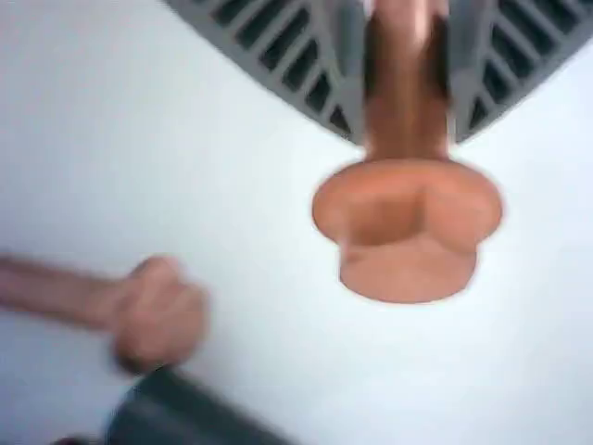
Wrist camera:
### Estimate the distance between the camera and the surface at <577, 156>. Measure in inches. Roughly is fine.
7 inches.

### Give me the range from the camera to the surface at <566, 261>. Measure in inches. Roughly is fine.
8 inches.

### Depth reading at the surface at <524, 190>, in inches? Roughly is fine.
8 inches.

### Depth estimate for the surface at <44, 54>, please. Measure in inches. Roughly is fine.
7 inches.

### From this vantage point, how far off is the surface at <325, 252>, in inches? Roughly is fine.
8 inches.

